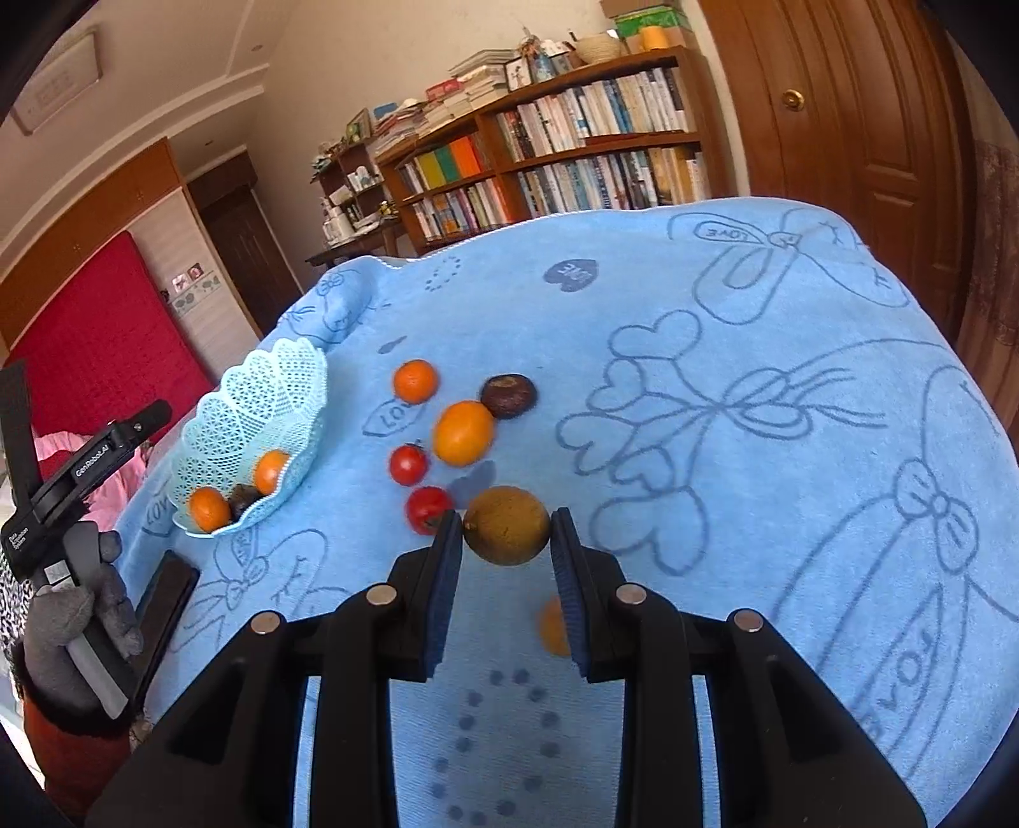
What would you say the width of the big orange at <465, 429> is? ~36 millimeters.
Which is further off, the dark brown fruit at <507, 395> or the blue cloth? The dark brown fruit.
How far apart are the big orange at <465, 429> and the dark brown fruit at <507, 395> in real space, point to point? ~41 millimeters.
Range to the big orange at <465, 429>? ~242 millimeters.
